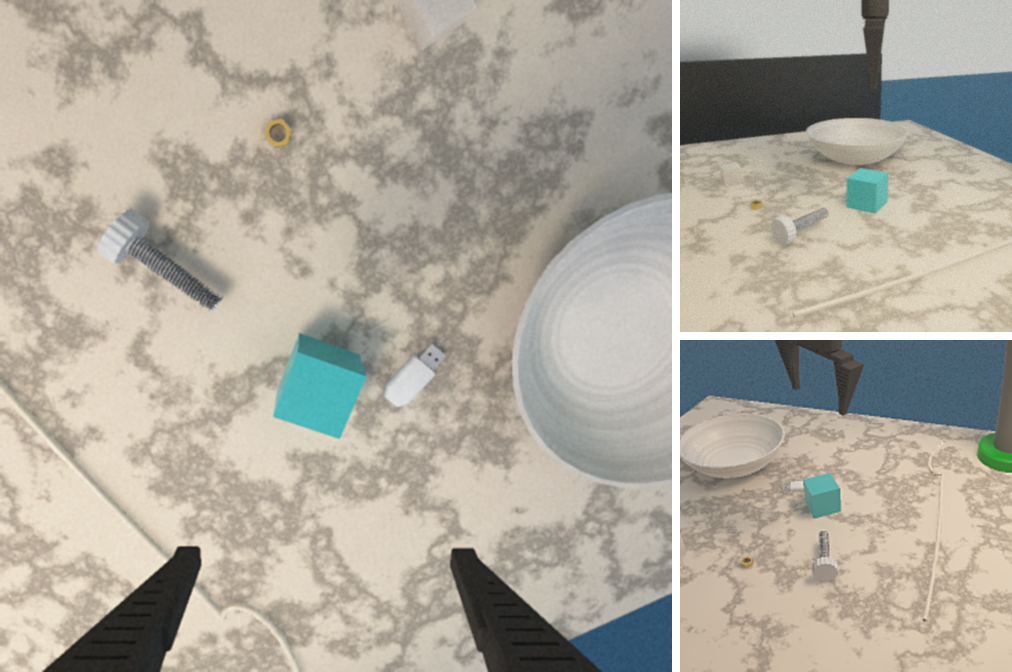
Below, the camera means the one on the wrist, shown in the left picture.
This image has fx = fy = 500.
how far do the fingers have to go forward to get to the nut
Around 5.8 in.
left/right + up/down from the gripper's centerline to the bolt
4.0 in left, 3.5 in up.
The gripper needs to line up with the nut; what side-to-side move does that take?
1.0 in left.
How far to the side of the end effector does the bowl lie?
6.6 in right.
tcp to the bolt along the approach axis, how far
Around 5.1 in.
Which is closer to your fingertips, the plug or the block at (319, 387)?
The block.
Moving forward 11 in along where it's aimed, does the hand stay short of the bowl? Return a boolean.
False
